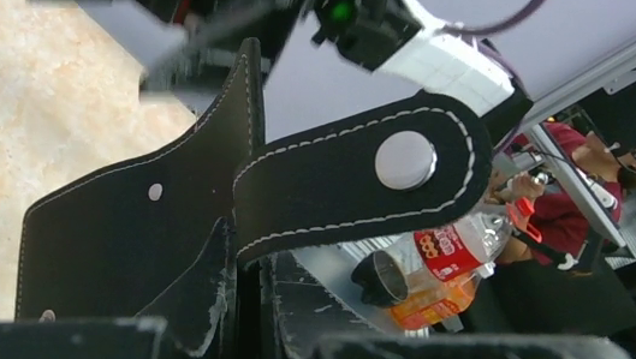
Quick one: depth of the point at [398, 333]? 7.8 cm
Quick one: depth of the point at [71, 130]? 64.7 cm
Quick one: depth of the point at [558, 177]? 113.3 cm
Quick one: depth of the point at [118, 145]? 70.0 cm
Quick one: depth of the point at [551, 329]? 276.8 cm
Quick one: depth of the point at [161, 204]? 17.4 cm
